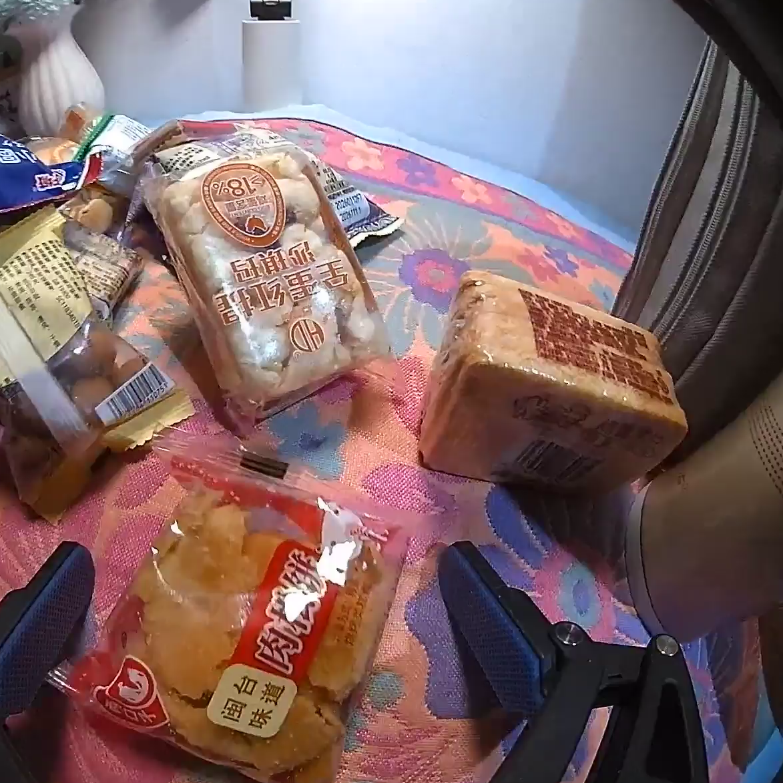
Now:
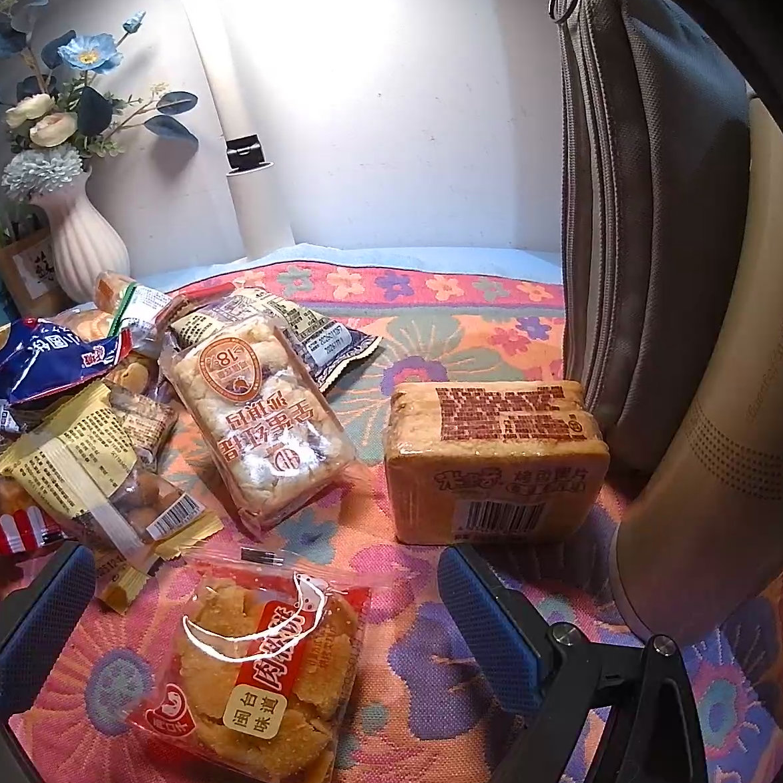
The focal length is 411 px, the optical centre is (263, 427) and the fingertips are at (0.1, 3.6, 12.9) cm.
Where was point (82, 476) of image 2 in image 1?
[12, 331]
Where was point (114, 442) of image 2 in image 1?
[62, 283]
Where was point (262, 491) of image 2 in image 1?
[268, 372]
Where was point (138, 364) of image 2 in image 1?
[102, 201]
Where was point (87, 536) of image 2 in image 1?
[12, 417]
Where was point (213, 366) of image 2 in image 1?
[220, 194]
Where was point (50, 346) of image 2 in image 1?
out of view
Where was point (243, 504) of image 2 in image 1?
[236, 387]
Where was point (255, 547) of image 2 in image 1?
[247, 446]
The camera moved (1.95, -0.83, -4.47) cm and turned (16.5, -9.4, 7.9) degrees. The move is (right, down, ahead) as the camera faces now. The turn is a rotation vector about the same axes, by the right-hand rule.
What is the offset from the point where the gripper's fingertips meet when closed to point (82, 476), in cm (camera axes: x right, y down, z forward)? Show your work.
Match in image 1: (12, 331)
Lens distortion: too large to triangulate
Depth ≈ 15.4 cm
Right of the camera ≈ -7.3 cm
Down from the camera ≈ 2.0 cm
Offset = (right, down, depth) − fingertips = (-7.3, 2.0, 15.4) − (0.1, 3.6, 12.9) = (-7.4, -1.6, 2.5) cm
If I closed now, would that point be between the fingertips? no
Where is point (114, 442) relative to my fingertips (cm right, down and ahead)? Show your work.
Match in image 1: (62, 283)
Lens distortion: too large to triangulate
Depth ≈ 16.5 cm
Right of the camera ≈ -6.3 cm
Down from the camera ≈ 0.6 cm
Offset = (right, down, depth) − fingertips = (-6.3, 0.6, 16.5) − (0.1, 3.6, 12.9) = (-6.4, -3.0, 3.6) cm
If I closed now, would that point be between the fingertips? no
